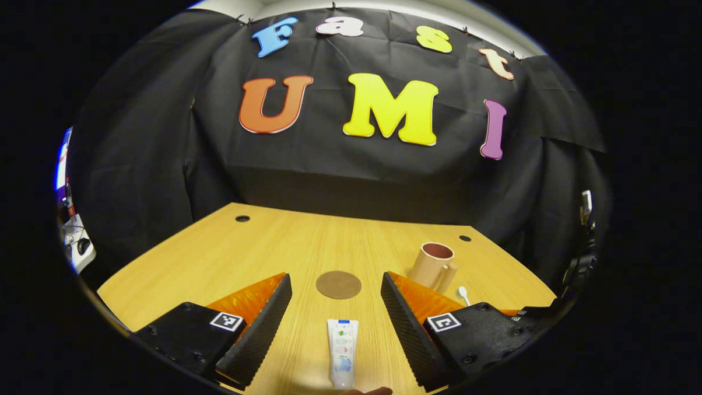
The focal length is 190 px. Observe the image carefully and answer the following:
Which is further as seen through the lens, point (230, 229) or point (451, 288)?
point (230, 229)

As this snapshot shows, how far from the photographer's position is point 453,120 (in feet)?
1.948

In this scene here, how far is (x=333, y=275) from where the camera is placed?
357 millimetres

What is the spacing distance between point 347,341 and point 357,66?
87.3 centimetres

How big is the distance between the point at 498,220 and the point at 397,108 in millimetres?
701

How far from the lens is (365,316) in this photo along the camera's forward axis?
0.255 m

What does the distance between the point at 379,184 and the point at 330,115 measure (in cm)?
32.6

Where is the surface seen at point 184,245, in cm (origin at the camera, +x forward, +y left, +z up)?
(32.3, 43.2, -14.0)

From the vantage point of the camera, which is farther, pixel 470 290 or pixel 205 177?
pixel 205 177

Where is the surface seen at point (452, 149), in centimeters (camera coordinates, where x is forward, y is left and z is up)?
(62.0, -39.4, 21.2)

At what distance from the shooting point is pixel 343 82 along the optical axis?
56.0 centimetres

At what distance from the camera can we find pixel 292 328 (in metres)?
0.208

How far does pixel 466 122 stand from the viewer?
1.933ft

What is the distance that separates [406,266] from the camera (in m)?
0.413

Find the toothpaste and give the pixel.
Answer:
(343, 351)

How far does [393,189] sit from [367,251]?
0.293 meters

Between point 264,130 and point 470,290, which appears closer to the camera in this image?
point 470,290

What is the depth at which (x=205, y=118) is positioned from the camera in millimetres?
513
